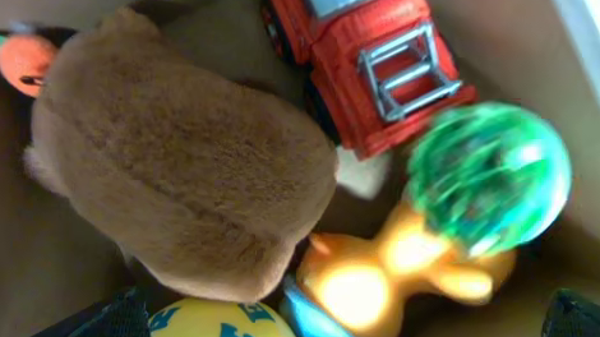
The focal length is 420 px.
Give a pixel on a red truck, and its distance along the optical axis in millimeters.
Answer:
(369, 42), 137 millimeters

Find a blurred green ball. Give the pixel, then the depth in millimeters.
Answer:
(490, 178), 123 millimeters

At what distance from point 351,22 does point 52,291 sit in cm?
13.7

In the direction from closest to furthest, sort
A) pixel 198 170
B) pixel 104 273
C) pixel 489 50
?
pixel 198 170 < pixel 489 50 < pixel 104 273

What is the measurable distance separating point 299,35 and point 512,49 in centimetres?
7.6

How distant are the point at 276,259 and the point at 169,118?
0.172 ft

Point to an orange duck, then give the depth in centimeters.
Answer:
[395, 272], 15.7 centimeters

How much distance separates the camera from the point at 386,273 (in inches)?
6.18

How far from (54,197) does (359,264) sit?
0.12m

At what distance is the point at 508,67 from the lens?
141mm

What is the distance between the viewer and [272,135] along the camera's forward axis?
0.13 meters

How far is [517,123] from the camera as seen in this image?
0.402 ft

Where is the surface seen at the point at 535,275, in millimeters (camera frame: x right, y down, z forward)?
(103, 47, 171)

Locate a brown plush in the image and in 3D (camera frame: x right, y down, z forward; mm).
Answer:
(185, 178), at (-31, 3, 119)

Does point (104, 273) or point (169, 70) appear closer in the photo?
point (169, 70)

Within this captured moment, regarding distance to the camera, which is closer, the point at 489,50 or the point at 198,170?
the point at 198,170

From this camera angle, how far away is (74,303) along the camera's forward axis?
158mm

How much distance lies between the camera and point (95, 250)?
7.33 inches

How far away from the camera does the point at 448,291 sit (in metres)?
0.16

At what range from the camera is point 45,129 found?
0.415 feet

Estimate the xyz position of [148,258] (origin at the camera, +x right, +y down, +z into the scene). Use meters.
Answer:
(-0.044, 0.026, 0.127)
